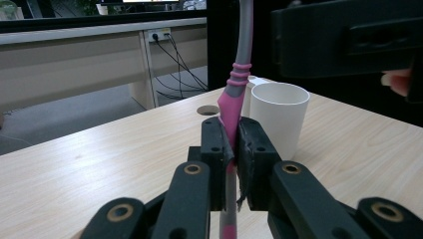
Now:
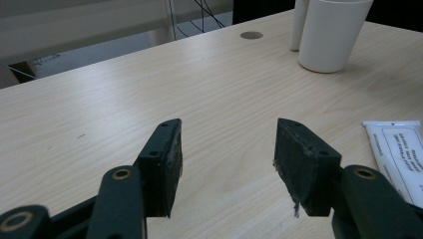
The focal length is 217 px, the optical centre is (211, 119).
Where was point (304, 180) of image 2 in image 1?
on the gripper
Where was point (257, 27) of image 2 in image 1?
[216, 100]
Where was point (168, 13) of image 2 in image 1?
[145, 68]
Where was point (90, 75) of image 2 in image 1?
[21, 163]
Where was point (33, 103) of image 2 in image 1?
out of view
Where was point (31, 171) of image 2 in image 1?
out of view
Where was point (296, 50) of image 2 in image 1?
hidden
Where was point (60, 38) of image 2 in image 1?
[29, 93]
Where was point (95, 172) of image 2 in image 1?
out of view
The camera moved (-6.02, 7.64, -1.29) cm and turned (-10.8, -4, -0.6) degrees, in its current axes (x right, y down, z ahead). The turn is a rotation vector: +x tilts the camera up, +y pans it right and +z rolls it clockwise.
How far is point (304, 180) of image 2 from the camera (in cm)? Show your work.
In image 1: it moves with the camera, so can't triangulate
Depth ~ 7.7 cm
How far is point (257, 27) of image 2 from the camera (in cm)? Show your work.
In image 1: (216, 100)
Lens distortion: small
With the camera's turn undone = (216, 100) rotated by (10.8, 4, 0.6) degrees = (232, 58)
Shift in y = 58 - 27 = 31 px
Pixels from centre = 58 - 119 = -61 px
Depth = (focal length * move down - pixels from centre * move ahead) / shift = (217 * 7.64 - (-61) * (-1.29)) / 31 = (1657.88 - 78.69) / 31 = 1579.19 / 31 = 50.9 cm
